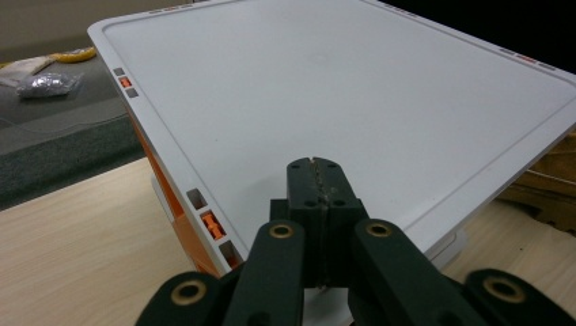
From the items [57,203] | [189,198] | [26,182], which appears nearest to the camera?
[189,198]

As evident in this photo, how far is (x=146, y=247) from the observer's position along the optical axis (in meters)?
0.28

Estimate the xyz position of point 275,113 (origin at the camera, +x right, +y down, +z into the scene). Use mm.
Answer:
(-6, -25, 151)

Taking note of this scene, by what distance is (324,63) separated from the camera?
0.623 ft

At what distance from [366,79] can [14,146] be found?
62.39 inches

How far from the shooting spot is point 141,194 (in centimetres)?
32.0

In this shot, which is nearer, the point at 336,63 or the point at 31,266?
the point at 336,63

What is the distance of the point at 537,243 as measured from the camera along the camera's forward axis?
0.30 metres

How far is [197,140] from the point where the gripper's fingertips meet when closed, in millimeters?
56

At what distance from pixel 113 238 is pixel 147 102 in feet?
0.64

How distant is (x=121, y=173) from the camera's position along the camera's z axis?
34.1cm

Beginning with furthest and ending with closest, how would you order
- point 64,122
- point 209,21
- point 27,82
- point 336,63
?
1. point 27,82
2. point 64,122
3. point 209,21
4. point 336,63

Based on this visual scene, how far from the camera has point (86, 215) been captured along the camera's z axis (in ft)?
0.98

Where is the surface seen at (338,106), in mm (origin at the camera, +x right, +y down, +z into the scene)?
(27, -30, 158)

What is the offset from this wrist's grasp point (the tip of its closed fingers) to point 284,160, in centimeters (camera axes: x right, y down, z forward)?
(-1.1, -0.8, 0.1)

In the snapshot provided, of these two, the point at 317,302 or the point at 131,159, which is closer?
the point at 317,302

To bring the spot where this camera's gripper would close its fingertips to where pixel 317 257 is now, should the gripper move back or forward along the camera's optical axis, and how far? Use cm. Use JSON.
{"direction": "back", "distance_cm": 3.7}

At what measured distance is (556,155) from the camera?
262 mm

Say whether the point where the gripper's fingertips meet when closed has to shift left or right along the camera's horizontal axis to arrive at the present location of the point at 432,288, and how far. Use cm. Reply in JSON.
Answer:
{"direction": "right", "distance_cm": 1.6}

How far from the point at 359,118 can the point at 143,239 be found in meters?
0.24

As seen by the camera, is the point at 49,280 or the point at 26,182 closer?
the point at 49,280

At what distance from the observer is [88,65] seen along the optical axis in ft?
5.59

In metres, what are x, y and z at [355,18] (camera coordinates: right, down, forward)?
(0.056, -0.120, 0.244)

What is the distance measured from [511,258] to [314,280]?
308 millimetres

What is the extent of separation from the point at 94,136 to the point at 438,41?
1438mm

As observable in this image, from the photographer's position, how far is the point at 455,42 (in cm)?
21.8

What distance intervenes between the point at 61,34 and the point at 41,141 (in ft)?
1.51
